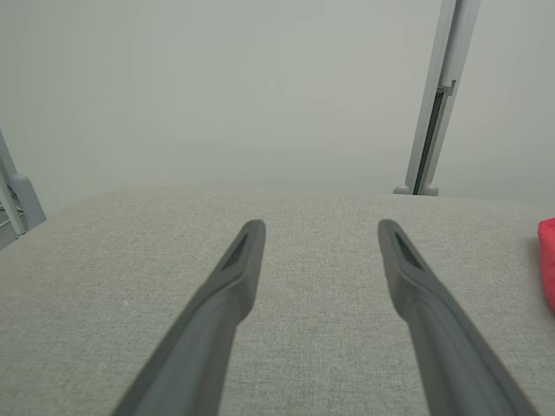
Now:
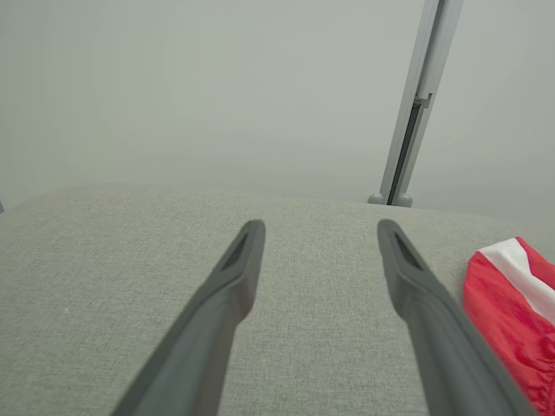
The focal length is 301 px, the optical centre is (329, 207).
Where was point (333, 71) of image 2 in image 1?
[355, 65]
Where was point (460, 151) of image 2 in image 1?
[486, 139]
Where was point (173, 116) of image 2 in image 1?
[200, 119]
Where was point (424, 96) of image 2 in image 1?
[447, 84]
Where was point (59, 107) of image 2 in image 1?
[93, 116]
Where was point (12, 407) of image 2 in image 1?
[86, 392]
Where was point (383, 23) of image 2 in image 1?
[403, 12]
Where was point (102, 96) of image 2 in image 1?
[133, 103]
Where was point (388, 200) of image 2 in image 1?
[414, 191]
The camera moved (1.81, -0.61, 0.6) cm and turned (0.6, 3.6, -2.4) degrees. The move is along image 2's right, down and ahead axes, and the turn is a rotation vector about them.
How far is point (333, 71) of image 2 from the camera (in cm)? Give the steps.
In image 1: (355, 65)
Lens distortion: small
Corrected for the turn = (355, 65) rotated by (-0.6, -3.6, 2.4) degrees = (342, 70)
Shift in x = 342 - 333 = 9 px, too small to triangulate
Depth by eye: about 65.4 cm
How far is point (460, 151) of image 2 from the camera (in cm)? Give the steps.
In image 1: (486, 139)
Lens distortion: small
Corrected for the turn = (486, 139) rotated by (-0.6, -3.6, 2.4) degrees = (465, 150)
Shift in x = 465 - 460 = 5 px, too small to triangulate
Depth by eye: about 77.0 cm
